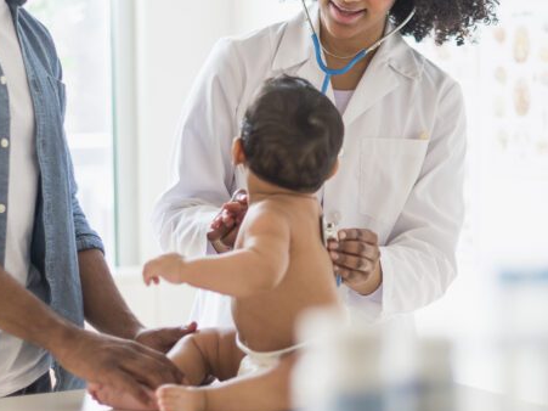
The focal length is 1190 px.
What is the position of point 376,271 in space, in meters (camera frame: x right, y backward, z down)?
(0.17, -1.94, 0.11)

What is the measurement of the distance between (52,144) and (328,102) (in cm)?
56

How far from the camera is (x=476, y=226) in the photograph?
3693mm

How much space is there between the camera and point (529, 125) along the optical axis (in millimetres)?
3475

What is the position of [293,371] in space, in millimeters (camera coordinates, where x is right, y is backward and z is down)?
(26, -1594, 219)

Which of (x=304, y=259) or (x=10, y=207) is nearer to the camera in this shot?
(x=304, y=259)

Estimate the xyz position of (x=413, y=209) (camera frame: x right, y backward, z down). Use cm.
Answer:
(26, -218, 1)

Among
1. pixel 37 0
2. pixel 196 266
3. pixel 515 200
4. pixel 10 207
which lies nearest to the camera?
pixel 196 266

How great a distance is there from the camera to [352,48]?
2.23m

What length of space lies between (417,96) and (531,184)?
1367 mm

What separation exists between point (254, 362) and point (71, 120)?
3.15 m

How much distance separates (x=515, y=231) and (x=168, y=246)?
1.75 meters

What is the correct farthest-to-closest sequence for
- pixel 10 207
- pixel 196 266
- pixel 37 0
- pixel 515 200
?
pixel 37 0
pixel 515 200
pixel 10 207
pixel 196 266

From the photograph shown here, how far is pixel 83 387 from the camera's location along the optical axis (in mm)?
2126

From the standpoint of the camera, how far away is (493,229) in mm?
3640

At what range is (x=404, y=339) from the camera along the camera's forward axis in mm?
964

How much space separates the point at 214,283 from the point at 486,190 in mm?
2316

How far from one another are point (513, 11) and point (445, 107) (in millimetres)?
1375

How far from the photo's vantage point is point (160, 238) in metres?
2.12

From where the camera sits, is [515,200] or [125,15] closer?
[515,200]

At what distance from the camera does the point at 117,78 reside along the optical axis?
466cm

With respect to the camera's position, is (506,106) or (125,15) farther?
(125,15)

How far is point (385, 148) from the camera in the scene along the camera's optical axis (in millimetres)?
2158
